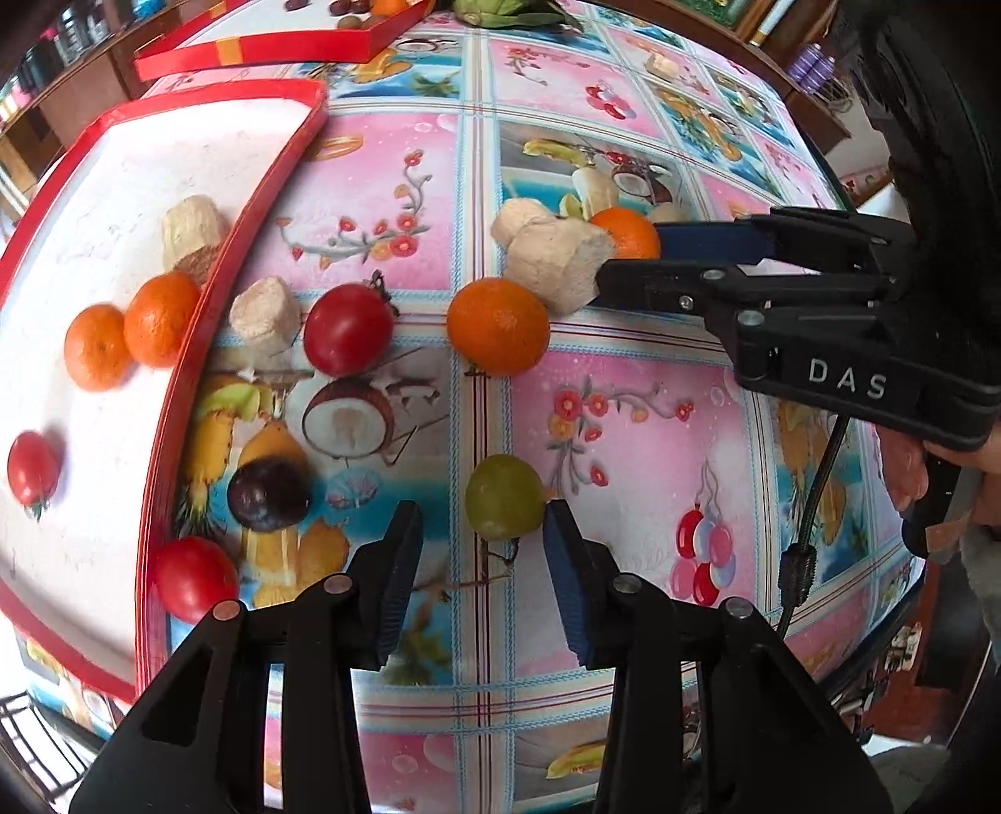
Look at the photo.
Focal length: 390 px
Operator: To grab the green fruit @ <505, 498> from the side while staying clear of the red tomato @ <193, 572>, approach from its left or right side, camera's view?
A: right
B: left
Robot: A
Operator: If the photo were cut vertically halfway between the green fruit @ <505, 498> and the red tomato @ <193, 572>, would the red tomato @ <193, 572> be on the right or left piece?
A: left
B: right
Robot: A
